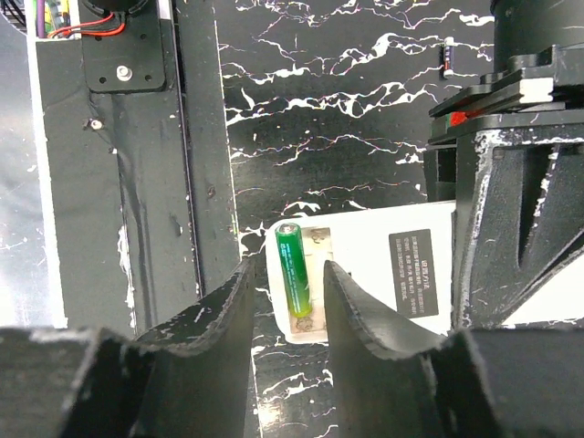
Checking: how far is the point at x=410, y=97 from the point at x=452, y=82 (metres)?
0.055m
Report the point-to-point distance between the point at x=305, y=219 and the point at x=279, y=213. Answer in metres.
0.211m
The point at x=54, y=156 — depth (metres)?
0.323m
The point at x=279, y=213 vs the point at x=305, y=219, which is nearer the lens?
the point at x=305, y=219
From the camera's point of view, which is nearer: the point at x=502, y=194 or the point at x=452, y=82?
the point at x=502, y=194
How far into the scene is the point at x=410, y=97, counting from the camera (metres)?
0.390m
